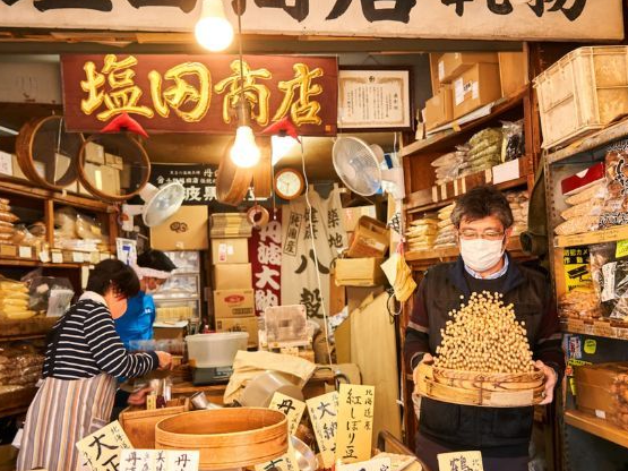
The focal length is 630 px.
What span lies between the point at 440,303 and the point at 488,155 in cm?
142

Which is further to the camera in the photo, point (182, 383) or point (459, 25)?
point (182, 383)

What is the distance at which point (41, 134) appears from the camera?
4669 mm

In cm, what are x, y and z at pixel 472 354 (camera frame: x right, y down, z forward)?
(57, 43, 223)

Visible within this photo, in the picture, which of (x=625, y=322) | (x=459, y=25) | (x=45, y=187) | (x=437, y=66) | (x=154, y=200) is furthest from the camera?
(x=154, y=200)

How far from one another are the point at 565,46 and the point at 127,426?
300cm

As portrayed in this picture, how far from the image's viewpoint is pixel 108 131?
3.79 metres

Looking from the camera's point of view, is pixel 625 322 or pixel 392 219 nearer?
pixel 625 322

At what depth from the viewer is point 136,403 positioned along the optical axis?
3.35 meters

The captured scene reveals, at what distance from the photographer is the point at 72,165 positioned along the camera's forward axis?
499 cm

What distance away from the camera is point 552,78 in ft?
9.70

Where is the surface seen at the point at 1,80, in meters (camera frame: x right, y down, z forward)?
(-2.21, -1.09, 4.59)

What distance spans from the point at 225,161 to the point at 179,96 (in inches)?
25.2

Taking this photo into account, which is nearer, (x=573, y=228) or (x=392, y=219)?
(x=573, y=228)

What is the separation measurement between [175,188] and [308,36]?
11.0ft

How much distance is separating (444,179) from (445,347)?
224cm

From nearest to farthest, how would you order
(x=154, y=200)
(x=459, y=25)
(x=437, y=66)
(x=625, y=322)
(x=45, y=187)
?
1. (x=625, y=322)
2. (x=459, y=25)
3. (x=437, y=66)
4. (x=45, y=187)
5. (x=154, y=200)

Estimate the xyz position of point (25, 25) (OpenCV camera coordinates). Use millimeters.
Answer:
(-1391, -1012, 3137)

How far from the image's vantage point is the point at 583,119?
269 cm

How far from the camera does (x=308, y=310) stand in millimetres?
8636

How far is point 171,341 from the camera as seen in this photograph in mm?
5342

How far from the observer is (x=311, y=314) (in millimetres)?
8679

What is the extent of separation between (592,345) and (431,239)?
1.60m
